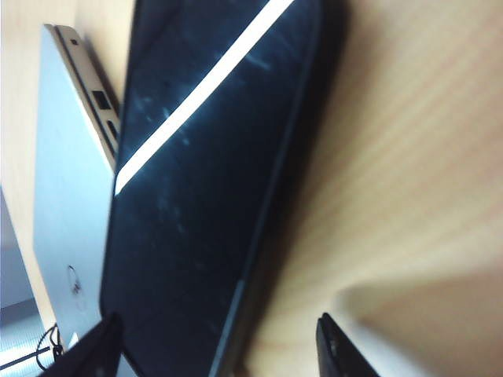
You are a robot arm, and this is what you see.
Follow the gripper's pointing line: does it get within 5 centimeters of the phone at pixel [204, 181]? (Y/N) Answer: Y
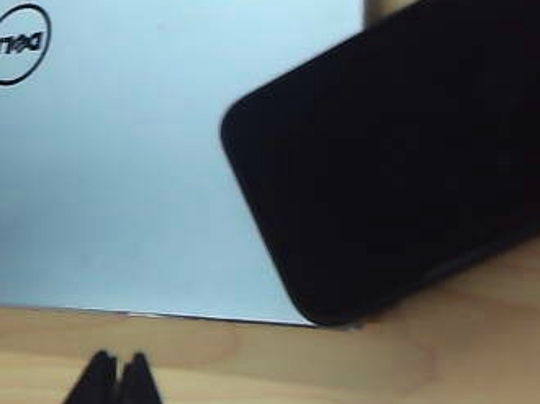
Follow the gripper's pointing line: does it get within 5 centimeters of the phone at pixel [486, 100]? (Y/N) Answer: N
